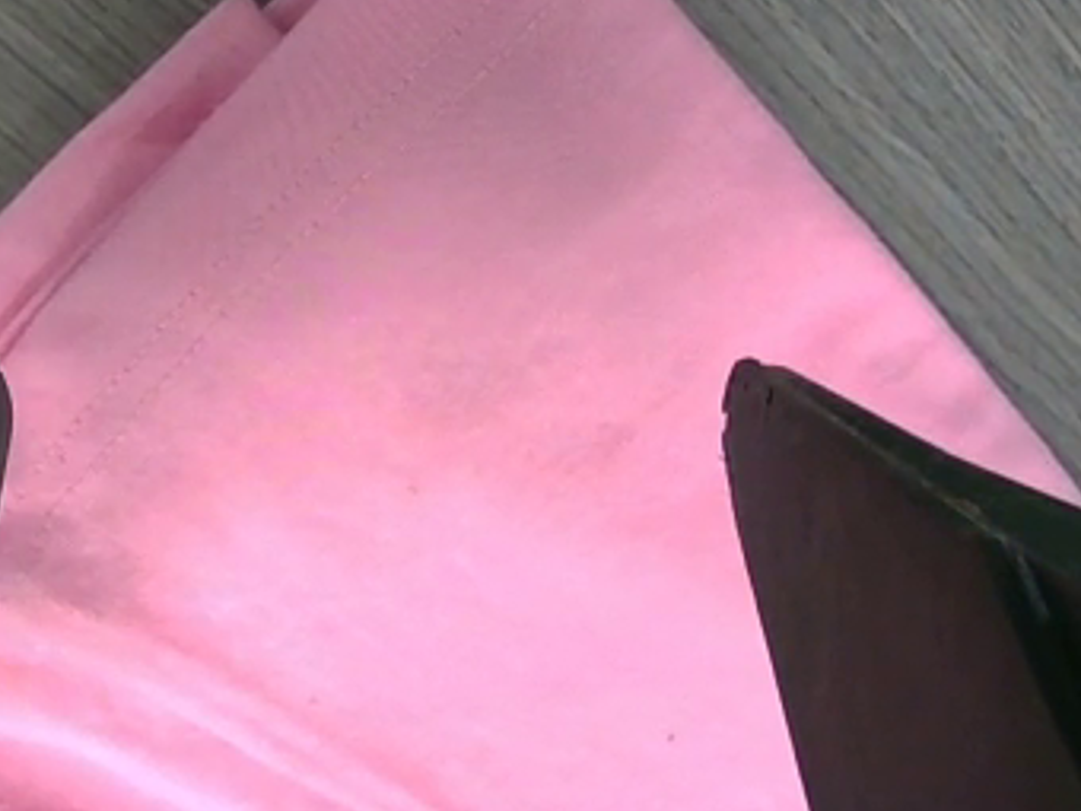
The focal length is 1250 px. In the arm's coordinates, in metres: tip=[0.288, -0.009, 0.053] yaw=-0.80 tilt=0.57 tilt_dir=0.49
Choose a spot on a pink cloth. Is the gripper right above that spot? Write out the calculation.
Pink cloth: pixel (364, 685)
Going straight down, the gripper lands at: (323, 287)
Offset right in the picture ~ 0.007 m
Offset up in the picture ~ -0.076 m
Picture right, in the arm's axes = (cos(yaw), sin(yaw)) = (cos(-0.80), sin(-0.80)) = (0.697, -0.717)
Picture up, in the arm's axes = (-sin(yaw), cos(yaw)) = (0.717, 0.697)
Move = offset right * picture right + offset up * picture up = 0.007 * (0.697, -0.717) + (-0.076) * (0.717, 0.697) = (-0.050, -0.058) m
New position = tip + move = (0.288, -0.009) + (-0.050, -0.058) = (0.238, -0.067) m
Length of the move = sqrt((-0.050)**2 + (-0.058)**2) = 0.077 m
Lined up (within 0.02 m)? 0.077 >= 0.02, so no
